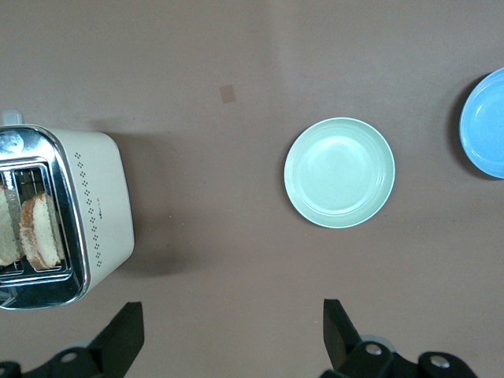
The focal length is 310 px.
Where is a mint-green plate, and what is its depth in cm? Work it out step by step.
Position in the image: (340, 167)
Edges: (284, 172), (394, 172)
Apparent size = 394 - 284 = 110 px
Physical size ≈ 19.9 cm
Depth = focal length × physical size / apparent size = 310 × 19.9 / 110 = 56.1 cm
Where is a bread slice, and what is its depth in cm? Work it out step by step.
Position in the image: (39, 231)
Edges: (32, 198), (47, 268)
Apparent size = √((47 - 32)² + (268 - 198)²) = 72 px
Physical size ≈ 9.3 cm
Depth = focal length × physical size / apparent size = 310 × 9.3 / 72 = 40.0 cm
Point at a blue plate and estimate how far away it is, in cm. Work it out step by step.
Position in the image: (482, 118)
Edges: (481, 80), (481, 170)
Apparent size = 170 - 80 = 90 px
Physical size ≈ 15.6 cm
Depth = focal length × physical size / apparent size = 310 × 15.6 / 90 = 53.7 cm
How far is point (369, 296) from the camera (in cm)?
60.3
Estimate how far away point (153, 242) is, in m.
0.591
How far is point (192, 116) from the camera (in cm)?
55.6
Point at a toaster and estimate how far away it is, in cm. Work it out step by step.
Position in the image: (74, 165)
Edges: (66, 129), (66, 303)
Apparent size = 303 - 129 = 174 px
Physical size ≈ 24.3 cm
Depth = focal length × physical size / apparent size = 310 × 24.3 / 174 = 43.3 cm
